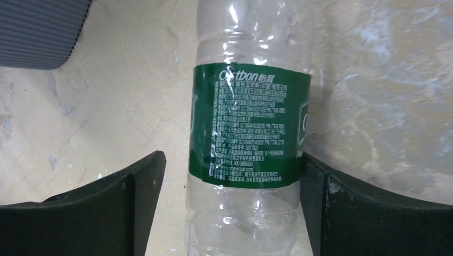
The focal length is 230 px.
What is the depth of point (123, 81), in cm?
21.3
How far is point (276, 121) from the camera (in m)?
0.10
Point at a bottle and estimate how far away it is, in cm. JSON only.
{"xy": [252, 78], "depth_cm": 10.0}
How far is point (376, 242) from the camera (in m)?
0.07
